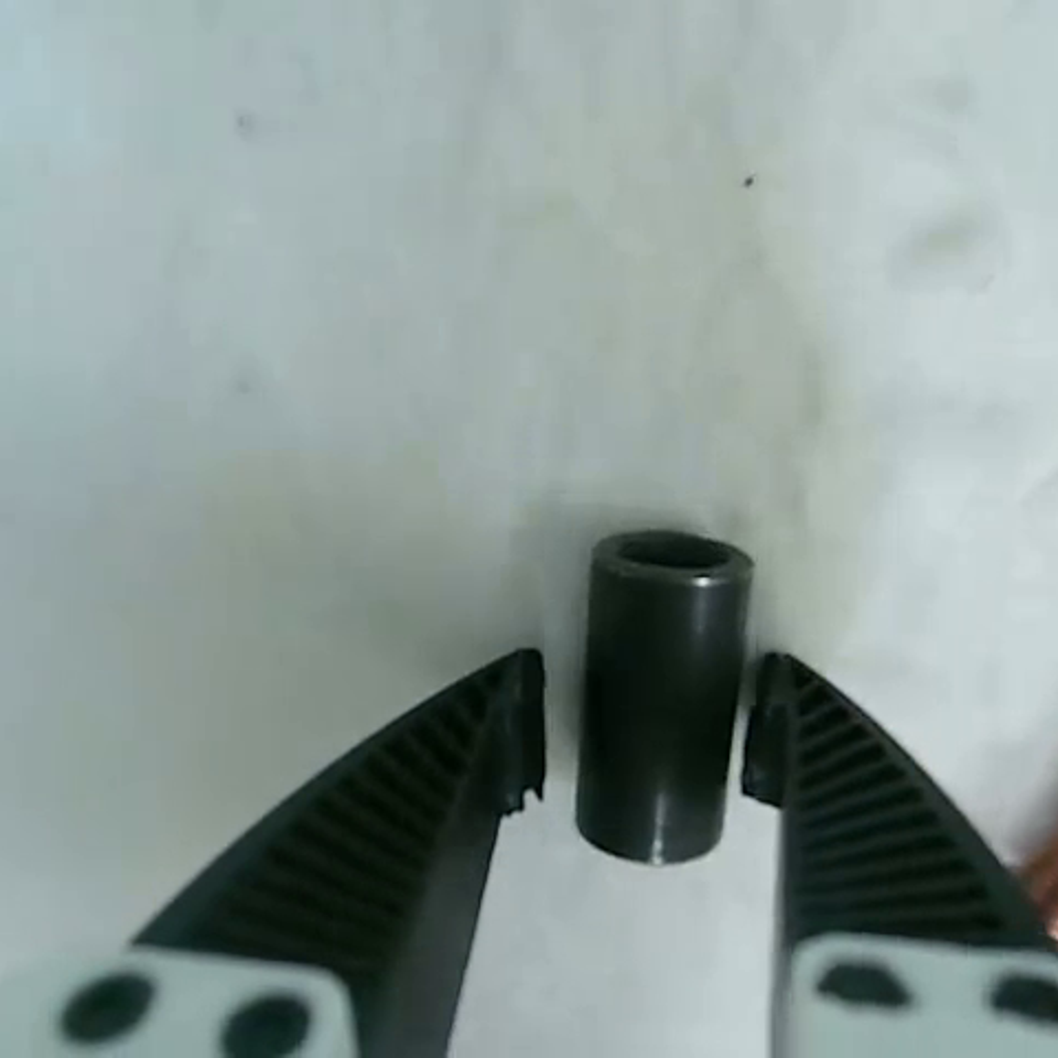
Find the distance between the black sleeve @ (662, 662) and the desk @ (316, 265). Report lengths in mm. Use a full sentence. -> The segment joining the black sleeve and the desk has a length of 62 mm.
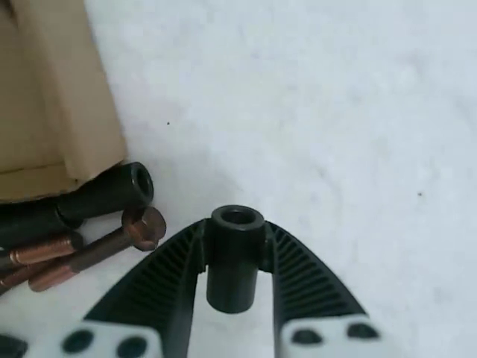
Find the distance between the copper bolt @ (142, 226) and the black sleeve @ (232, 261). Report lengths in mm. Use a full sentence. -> The segment joining the copper bolt and the black sleeve @ (232, 261) has a length of 43 mm.
